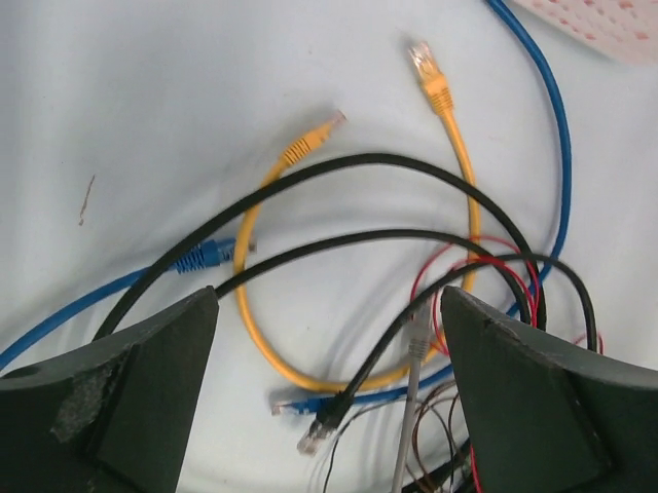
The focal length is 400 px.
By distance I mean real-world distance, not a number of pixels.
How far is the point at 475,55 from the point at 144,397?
25.8cm

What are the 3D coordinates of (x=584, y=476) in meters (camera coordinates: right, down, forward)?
(0.043, 0.039, 0.069)

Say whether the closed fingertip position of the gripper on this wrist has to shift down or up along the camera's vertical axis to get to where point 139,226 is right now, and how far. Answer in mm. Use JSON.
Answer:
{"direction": "up", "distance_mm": 29}

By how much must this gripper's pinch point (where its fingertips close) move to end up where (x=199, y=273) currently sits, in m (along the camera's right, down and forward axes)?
(-0.069, -0.005, 0.064)

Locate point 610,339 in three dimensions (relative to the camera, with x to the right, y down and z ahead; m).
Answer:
(0.231, 0.075, 0.331)

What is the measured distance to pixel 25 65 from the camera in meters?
0.177

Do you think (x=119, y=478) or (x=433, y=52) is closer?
(x=119, y=478)

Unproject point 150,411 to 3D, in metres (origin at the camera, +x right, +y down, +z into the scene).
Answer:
(-0.043, 0.038, 0.095)

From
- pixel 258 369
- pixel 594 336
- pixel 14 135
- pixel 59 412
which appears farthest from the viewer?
pixel 594 336

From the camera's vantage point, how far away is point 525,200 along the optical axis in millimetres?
280

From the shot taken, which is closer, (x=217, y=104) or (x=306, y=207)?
(x=217, y=104)

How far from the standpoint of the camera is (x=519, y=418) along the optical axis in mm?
87

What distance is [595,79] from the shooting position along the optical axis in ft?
0.929

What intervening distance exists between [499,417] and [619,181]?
0.291 metres

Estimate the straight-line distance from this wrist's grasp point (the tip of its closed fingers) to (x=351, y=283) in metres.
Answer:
0.098

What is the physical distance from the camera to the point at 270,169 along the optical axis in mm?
209

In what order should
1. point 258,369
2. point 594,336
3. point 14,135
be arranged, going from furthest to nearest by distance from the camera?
point 594,336 → point 258,369 → point 14,135

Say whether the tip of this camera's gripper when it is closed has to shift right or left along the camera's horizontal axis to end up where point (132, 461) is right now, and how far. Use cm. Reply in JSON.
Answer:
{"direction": "left", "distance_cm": 4.2}

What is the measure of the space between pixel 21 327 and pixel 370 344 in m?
0.188

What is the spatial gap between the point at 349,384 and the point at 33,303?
0.546ft

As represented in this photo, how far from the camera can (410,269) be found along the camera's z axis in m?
0.258

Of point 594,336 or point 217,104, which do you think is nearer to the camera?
point 217,104

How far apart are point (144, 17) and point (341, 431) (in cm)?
25.8

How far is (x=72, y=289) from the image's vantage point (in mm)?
195

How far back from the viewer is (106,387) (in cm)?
7.7

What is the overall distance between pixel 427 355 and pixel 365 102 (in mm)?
165

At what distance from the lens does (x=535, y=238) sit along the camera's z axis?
28.8 centimetres
